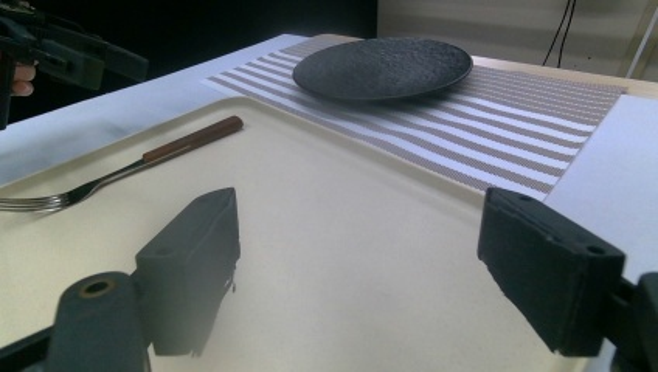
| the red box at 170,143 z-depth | Can't see any red box. |
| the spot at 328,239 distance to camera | 21.3cm. |
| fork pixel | 117,175 |
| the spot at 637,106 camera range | 30.4cm. |
